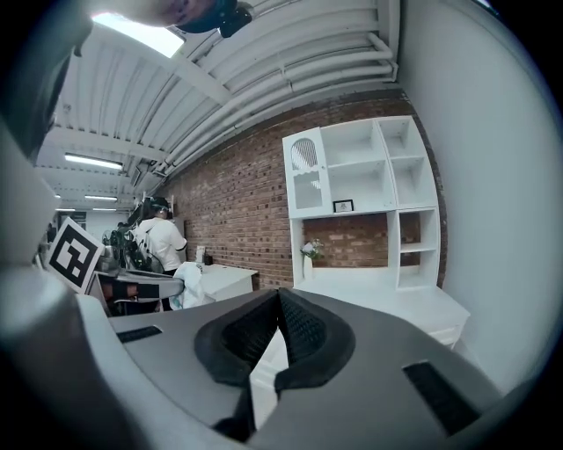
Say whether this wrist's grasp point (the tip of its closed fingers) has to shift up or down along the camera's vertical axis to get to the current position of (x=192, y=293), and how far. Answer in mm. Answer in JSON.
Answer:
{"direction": "down", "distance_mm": 53}

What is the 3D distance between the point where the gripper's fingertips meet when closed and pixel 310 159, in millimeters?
908

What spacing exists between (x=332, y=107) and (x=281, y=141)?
64.1 centimetres

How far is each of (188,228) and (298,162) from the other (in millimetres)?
2153

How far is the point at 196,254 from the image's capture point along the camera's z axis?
1.815 metres

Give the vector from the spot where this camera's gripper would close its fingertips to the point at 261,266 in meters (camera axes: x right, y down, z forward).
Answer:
(-0.207, 0.439, 1.278)

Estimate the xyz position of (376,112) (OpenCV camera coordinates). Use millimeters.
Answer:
(888, -1018, 873)

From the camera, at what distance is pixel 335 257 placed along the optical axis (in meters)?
1.066

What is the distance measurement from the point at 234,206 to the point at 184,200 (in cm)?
136.8

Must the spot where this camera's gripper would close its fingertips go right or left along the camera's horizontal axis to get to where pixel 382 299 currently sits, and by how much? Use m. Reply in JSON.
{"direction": "right", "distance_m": 0.581}

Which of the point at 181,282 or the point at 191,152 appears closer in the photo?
the point at 181,282

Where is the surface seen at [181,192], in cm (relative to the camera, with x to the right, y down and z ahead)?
(-193.0, -56.2, 220.0)

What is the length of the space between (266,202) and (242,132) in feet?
3.513

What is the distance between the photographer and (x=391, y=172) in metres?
0.652

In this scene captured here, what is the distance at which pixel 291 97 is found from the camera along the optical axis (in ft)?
3.497

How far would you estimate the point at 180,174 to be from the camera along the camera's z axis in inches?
88.90

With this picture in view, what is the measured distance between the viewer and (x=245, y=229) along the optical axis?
58.17 inches

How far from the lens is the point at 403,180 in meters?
0.778

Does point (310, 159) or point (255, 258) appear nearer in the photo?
point (310, 159)

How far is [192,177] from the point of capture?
2.028 meters

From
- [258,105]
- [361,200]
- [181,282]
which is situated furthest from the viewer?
[258,105]

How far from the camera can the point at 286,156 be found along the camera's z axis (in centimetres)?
93.0

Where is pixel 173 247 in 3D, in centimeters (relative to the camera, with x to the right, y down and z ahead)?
(-89.3, 21.9, 92.0)

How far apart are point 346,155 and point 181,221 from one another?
8.400 ft

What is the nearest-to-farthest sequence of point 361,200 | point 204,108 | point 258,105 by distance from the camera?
point 361,200 → point 258,105 → point 204,108

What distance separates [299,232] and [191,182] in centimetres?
212.4

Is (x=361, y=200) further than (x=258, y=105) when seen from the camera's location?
No
